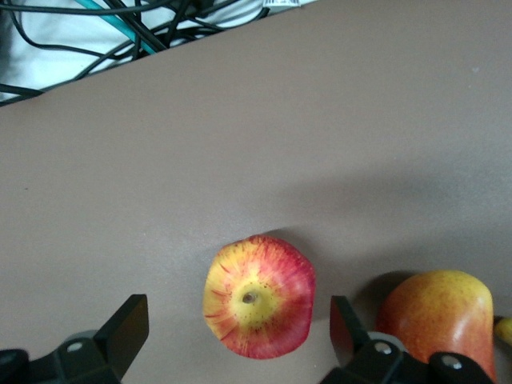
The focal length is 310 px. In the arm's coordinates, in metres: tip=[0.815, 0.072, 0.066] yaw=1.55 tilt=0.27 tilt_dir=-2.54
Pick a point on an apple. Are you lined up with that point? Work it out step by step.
Apple: pixel (258, 298)
Where the gripper would land: (241, 310)
Gap right in the picture ~ 0.009 m
Gap up in the picture ~ 0.005 m
Picture right, in the arm's axes = (cos(yaw), sin(yaw)) = (cos(1.55), sin(1.55)) = (0.021, 1.000)
Picture up, in the arm's axes = (-sin(yaw), cos(yaw)) = (-1.000, 0.021)
Move = gap right * picture right + gap up * picture up = 0.009 * (0.021, 1.000) + 0.005 * (-1.000, 0.021) = (-0.005, 0.009) m
New position = tip + move = (0.815, 0.072) + (-0.005, 0.009) = (0.810, 0.081) m
Distance to move = sqrt((-0.005)**2 + 0.009**2) = 0.010 m
Lined up (within 0.02 m)? 0.010 < 0.02, so yes
